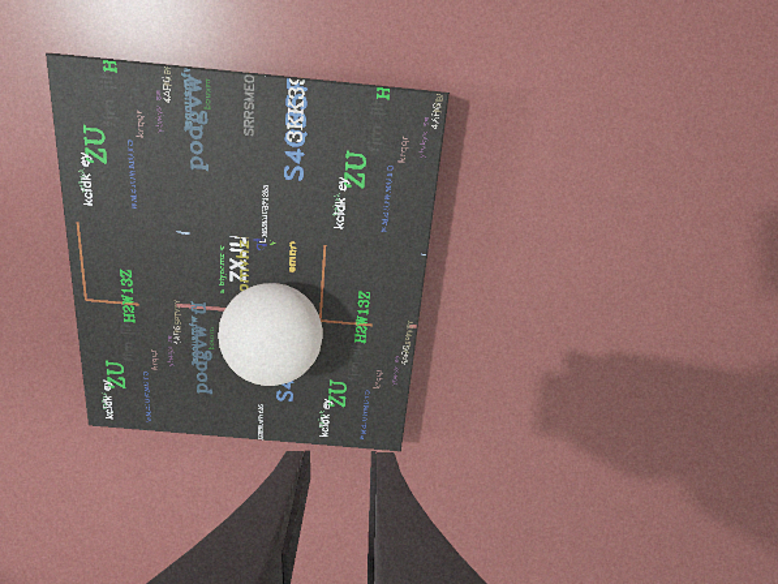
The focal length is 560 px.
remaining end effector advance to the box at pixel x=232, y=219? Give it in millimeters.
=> ~148 millimeters
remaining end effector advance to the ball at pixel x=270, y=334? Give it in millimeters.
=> ~109 millimeters
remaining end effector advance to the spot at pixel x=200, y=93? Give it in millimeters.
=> ~146 millimeters
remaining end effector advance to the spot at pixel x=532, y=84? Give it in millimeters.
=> ~167 millimeters
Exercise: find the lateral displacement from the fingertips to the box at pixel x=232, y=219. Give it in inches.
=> Left 2.2 inches
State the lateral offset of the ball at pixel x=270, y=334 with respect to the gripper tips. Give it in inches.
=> Left 1.4 inches
